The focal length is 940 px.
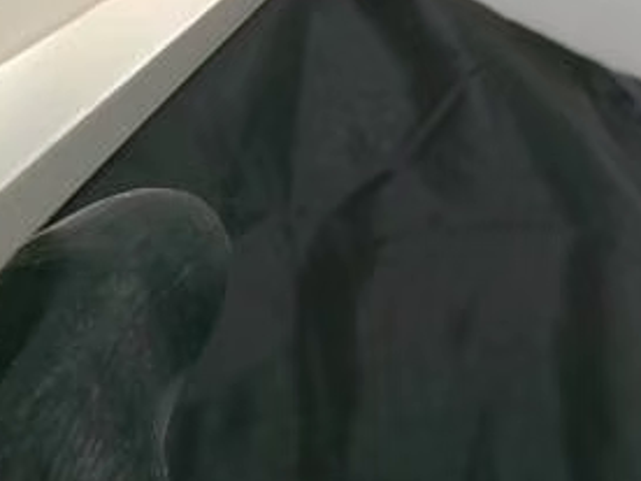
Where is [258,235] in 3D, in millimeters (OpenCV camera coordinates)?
(-17, -2, 268)

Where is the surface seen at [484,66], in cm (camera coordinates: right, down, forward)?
(8.5, -9.0, 47.6)

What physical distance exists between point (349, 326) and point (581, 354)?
75mm

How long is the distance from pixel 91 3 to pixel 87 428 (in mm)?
287

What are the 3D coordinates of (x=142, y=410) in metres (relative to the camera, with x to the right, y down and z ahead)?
(-0.013, 0.013, 0.077)

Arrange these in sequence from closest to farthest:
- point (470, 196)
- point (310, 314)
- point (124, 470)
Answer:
point (124, 470) < point (310, 314) < point (470, 196)

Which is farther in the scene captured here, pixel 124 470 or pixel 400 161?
pixel 400 161

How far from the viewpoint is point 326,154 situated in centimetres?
32.5

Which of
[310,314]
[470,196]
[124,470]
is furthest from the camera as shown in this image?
[470,196]

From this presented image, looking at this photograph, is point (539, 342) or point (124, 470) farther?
point (539, 342)

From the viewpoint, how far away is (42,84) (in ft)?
0.907

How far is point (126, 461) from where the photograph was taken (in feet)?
0.243

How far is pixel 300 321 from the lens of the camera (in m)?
0.240

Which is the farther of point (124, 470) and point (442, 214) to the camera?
point (442, 214)

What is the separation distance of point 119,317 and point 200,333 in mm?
16

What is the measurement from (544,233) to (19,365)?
0.945 ft

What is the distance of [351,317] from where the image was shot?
250mm

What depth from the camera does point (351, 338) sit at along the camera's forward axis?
24.2 cm

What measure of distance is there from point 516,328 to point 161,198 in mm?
193

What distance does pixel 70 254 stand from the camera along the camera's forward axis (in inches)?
3.19

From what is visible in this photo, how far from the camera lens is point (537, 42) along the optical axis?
0.561 metres

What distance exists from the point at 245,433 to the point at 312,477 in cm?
1.6

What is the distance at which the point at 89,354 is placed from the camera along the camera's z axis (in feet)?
0.235
